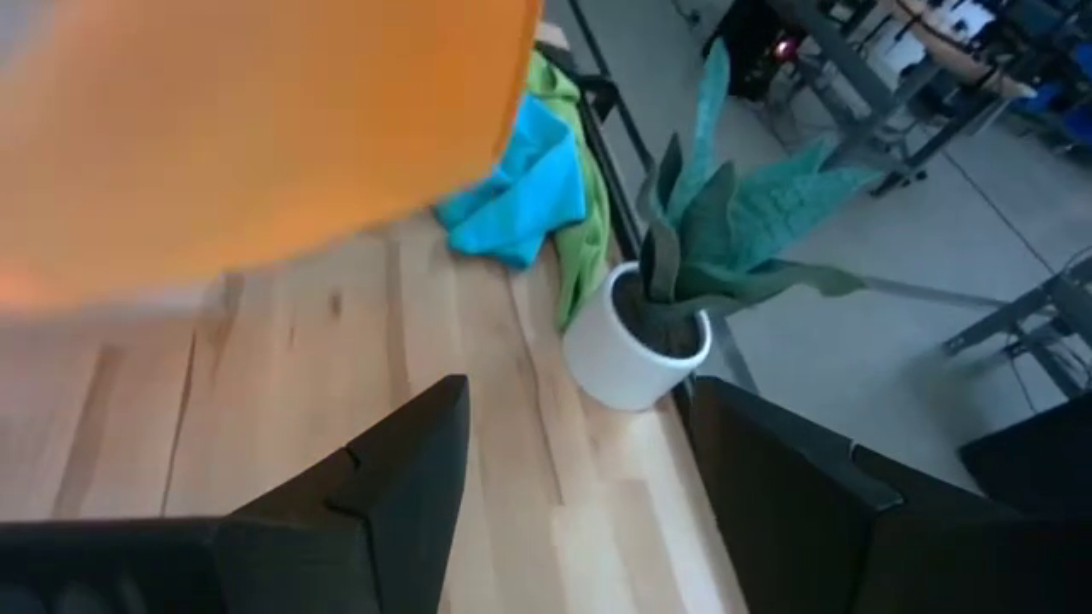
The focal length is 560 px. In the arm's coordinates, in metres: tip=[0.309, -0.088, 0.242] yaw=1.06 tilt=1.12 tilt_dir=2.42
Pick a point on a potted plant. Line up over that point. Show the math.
Potted plant: pixel (685, 272)
Where the gripper would land: below the picture
Gap right in the picture ≈ 0.141 m
Gap up in the picture ≈ 0.199 m
Picture right, in the arm's axes = (cos(yaw), sin(yaw)) = (cos(1.06), sin(1.06)) = (0.489, 0.872)
Picture up, in the arm's axes = (-sin(yaw), cos(yaw)) = (-0.872, 0.489)
Move = gap right × picture right + gap up × picture up = 0.141 × (0.489, 0.872) + 0.199 × (-0.872, 0.489) = (-0.105, 0.220) m
New position = tip + move = (0.309, -0.088) + (-0.105, 0.220) = (0.204, 0.132) m
Distance to move = √((-0.105)² + 0.220²) = 0.244 m
Lined up already (within 0.02 m)? 0.244 ≥ 0.02, so no
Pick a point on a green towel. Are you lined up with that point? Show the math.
Green towel: pixel (584, 254)
Where the gripper would land: below the picture
Gap right in the picture ≈ 0.121 m
Gap up in the picture ≈ 0.300 m
Picture right, in the arm's axes = (cos(yaw), sin(yaw)) = (cos(1.06), sin(1.06)) = (0.489, 0.872)
Picture up, in the arm's axes = (-sin(yaw), cos(yaw)) = (-0.872, 0.489)
Move = gap right × picture right + gap up × picture up = 0.121 × (0.489, 0.872) + 0.300 × (-0.872, 0.489) = (-0.202, 0.252) m
New position = tip + move = (0.309, -0.088) + (-0.202, 0.252) = (0.107, 0.164) m
Distance to move = √((-0.202)² + 0.252²) = 0.323 m
Lined up (within 0.02 m)? 0.323 ≥ 0.02, so no
